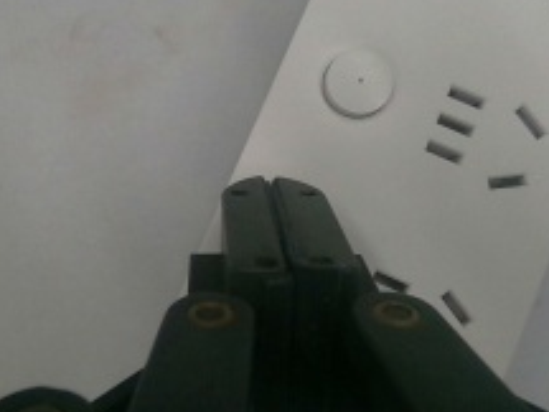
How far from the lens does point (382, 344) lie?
0.218 ft

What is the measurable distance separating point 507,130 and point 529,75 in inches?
0.52

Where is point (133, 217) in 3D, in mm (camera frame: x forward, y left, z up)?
(145, 38, -3)

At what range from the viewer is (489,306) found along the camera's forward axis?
0.120 m

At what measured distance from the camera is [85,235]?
0.469 feet

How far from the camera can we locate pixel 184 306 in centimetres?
7.1

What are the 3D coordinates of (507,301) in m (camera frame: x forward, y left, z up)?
(0.120, -0.047, -0.019)

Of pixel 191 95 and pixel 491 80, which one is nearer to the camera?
pixel 491 80

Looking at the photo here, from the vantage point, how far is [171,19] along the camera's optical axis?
149mm

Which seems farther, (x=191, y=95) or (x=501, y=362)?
(x=191, y=95)

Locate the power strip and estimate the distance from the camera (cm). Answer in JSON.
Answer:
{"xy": [456, 85], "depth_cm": 12.2}

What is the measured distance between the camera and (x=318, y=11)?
0.121m

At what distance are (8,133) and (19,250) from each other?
3.2 cm

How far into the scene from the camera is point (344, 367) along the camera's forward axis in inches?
3.01

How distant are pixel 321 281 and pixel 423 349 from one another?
1.6 centimetres

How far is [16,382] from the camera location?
13.9 centimetres

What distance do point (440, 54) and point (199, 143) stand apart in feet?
0.207
